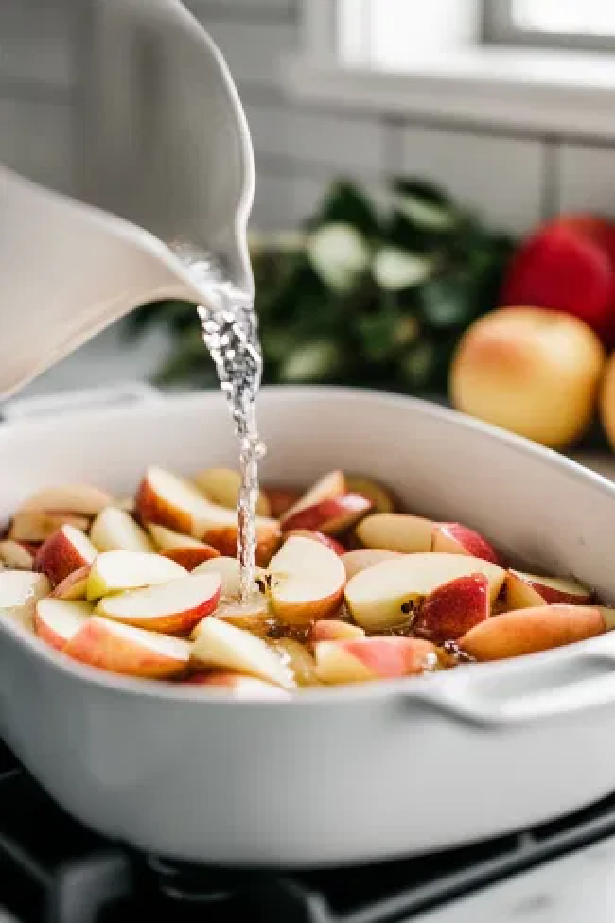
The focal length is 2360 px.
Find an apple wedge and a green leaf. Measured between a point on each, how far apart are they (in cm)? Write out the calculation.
Apple wedge: pixel (409, 585), depth ≈ 104.2 cm
Green leaf: pixel (339, 256), depth ≈ 139.7 cm
Difference across the image ≈ 17.8 cm
Depth difference = 139.7 - 104.2 = 35.5 cm
Distance = √(difference across the image² + depth difference²) = √(17.8² + 35.5²) = 39.7 cm
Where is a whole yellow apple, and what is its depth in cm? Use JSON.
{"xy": [530, 373], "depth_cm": 125.1}
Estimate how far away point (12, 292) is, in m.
0.95
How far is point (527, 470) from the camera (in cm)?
110.8
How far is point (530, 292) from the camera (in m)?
1.33
